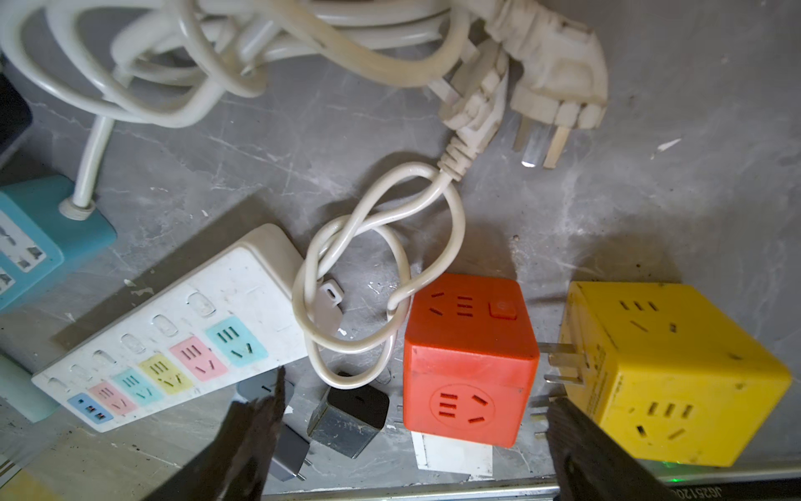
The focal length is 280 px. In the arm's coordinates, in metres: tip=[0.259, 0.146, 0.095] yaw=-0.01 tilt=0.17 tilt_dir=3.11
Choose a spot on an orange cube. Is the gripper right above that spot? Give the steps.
Orange cube: at (468, 360)
Spot straight below the gripper: (423, 330)
Gap right in the picture ≈ 0.021 m
Gap up in the picture ≈ -0.007 m
Picture right, in the arm's axes = (cos(yaw), sin(yaw)) = (cos(-0.01), sin(-0.01)) = (1.000, -0.010)
Picture up, in the arm's axes = (-sin(yaw), cos(yaw)) = (0.010, 1.000)
Move = gap right × picture right + gap up × picture up = 0.021 × (1.000, -0.010) + (-0.007) × (0.010, 1.000) = (0.021, -0.007) m
New position = tip + move = (0.259, 0.146) + (0.021, -0.007) = (0.280, 0.139) m
Distance to move = √(0.021² + (-0.007)²) = 0.022 m
Lined up (within 0.02 m)? 0.022 ≥ 0.02, so no
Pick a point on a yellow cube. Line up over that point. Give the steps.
Yellow cube: at (676, 373)
Spot straight below the gripper: (423, 330)
Gap right in the picture ≈ 0.100 m
Gap up in the picture ≈ 0.000 m
Picture right, in the arm's axes = (cos(yaw), sin(yaw)) = (cos(-0.01), sin(-0.01)) = (1.000, -0.010)
Picture up, in the arm's axes = (-sin(yaw), cos(yaw)) = (0.010, 1.000)
Move = gap right × picture right + gap up × picture up = 0.100 × (1.000, -0.010) + 0.000 × (0.010, 1.000) = (0.100, -0.001) m
New position = tip + move = (0.259, 0.146) + (0.100, -0.001) = (0.359, 0.145) m
Distance to move = √(0.100² + (-0.001)²) = 0.100 m
Lined up before moving (within 0.02 m)? 0.100 ≥ 0.02, so no
